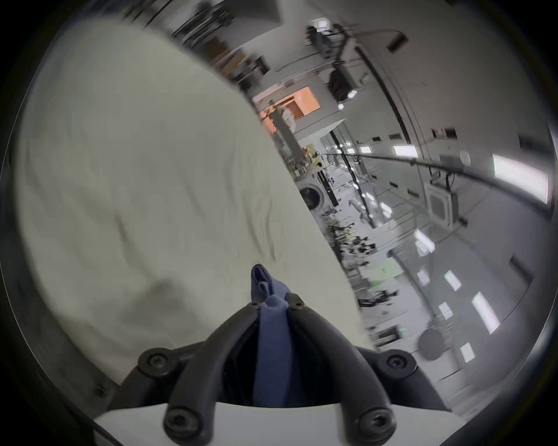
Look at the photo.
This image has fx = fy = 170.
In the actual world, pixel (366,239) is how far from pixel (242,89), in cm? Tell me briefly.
approx 730.7 cm
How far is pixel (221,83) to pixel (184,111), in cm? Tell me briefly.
About 57.5 cm apart.
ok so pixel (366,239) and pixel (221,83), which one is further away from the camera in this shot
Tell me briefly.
Pixel (366,239) sits farther back.
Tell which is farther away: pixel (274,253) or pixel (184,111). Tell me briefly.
Pixel (274,253) is the farther one.
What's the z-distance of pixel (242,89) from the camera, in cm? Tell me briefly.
439.6 cm, roughly.
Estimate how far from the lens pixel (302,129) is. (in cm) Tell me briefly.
Somewhere near 608.7 cm.
